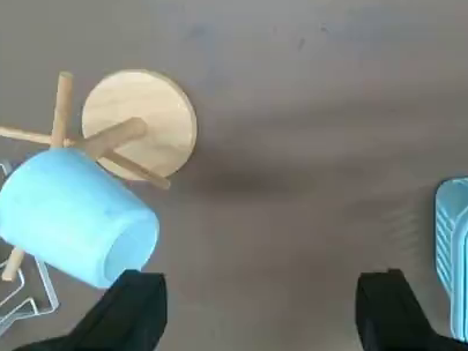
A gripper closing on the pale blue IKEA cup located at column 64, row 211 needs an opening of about 6.9 centimeters.
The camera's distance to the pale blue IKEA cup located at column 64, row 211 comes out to 27.7 centimeters.
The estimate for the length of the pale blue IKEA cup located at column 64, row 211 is 10.4 centimeters.
